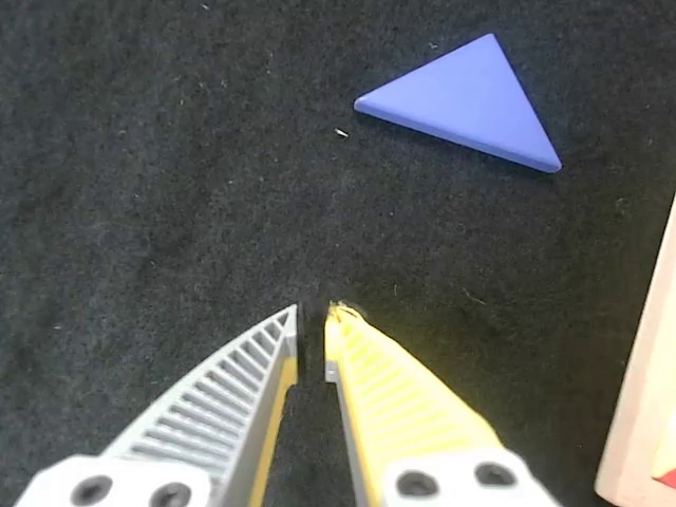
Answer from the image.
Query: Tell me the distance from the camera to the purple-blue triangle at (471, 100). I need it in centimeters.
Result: 14.4cm
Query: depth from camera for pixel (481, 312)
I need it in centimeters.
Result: 15.0cm
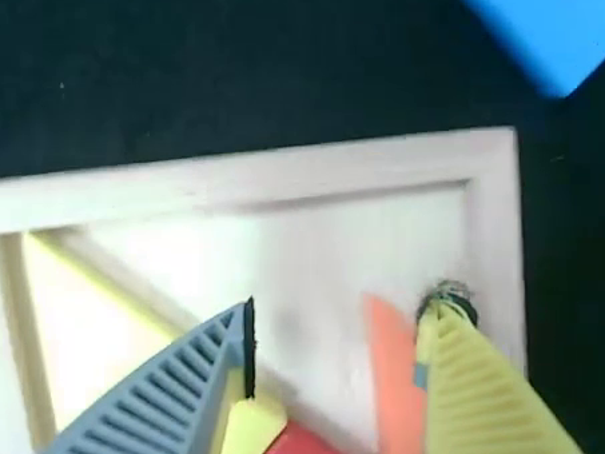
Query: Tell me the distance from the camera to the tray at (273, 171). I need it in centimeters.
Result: 12.8cm
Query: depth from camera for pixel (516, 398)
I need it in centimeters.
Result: 9.8cm
